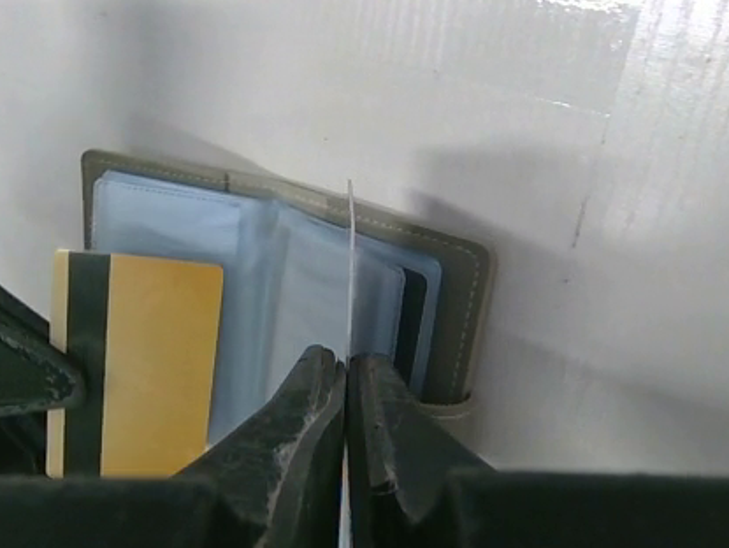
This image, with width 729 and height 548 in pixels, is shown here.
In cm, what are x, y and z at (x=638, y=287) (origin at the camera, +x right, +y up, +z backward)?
(6.4, -0.3, -16.0)

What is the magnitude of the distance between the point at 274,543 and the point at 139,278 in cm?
18.6

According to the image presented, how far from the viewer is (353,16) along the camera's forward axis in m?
0.20

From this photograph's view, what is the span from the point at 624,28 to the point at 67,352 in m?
0.19

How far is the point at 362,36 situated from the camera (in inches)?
7.86

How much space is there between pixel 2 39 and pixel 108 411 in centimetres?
22.2

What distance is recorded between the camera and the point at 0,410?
222 mm

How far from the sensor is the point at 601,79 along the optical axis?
158 mm

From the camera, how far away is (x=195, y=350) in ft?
0.74

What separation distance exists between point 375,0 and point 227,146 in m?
0.08

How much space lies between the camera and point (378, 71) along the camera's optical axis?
19.8cm

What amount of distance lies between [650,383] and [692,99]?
6.5 cm

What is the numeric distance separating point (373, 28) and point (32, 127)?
8.46 inches

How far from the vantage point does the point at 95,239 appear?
232 mm

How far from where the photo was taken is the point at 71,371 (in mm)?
223

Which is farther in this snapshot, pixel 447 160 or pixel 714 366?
pixel 447 160

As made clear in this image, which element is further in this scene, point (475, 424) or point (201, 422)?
point (201, 422)

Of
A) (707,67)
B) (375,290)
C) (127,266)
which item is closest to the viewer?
(707,67)

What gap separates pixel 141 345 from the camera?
8.78 inches

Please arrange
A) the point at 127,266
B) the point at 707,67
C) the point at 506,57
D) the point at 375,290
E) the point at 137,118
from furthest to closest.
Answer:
the point at 137,118, the point at 127,266, the point at 375,290, the point at 506,57, the point at 707,67

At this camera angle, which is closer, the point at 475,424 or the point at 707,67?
the point at 707,67

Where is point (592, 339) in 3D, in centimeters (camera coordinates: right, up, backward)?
(5.6, -1.6, -16.9)

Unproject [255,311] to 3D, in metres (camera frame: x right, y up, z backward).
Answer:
(-0.036, -0.012, -0.227)
